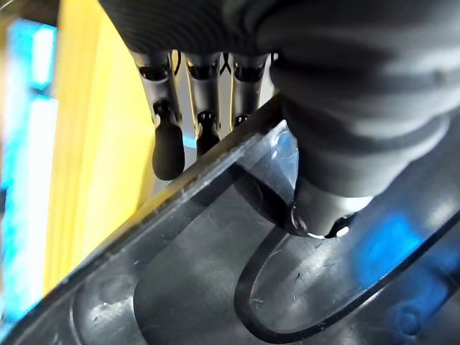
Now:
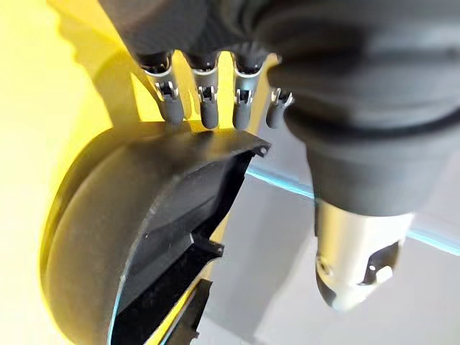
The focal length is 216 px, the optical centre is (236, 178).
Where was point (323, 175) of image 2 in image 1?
on the gripper
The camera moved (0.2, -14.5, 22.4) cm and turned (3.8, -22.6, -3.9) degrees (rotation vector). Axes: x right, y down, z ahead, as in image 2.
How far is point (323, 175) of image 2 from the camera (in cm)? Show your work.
Same point in image 1: it moves with the camera, so can't triangulate
Estimated depth ~ 7.5 cm
